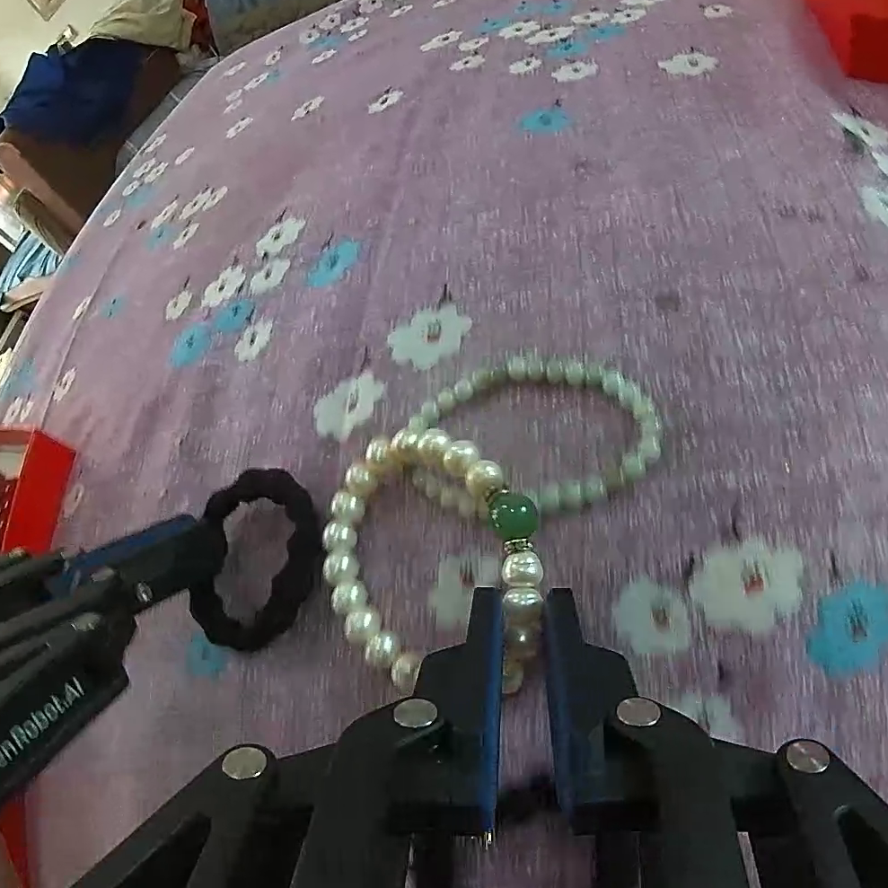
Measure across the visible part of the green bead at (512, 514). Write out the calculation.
Physical span ≈ 1.4 cm
Opposite edges: (496, 494), (531, 538)
Span in the image = √((531 − 496)² + (538 − 494)²) = 56 px
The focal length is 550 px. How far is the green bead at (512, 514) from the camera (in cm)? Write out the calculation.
Depth = focal length × physical span ÷ span in the image = 550 × 1.4 ÷ 56 = 13.8 cm
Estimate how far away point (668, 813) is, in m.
0.05
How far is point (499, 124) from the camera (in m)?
0.21
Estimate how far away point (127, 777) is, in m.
0.14
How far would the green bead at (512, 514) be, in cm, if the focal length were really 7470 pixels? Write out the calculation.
Depth = focal length × physical span ÷ span in the image = 7470 × 1.4 ÷ 56 = 186.8 cm
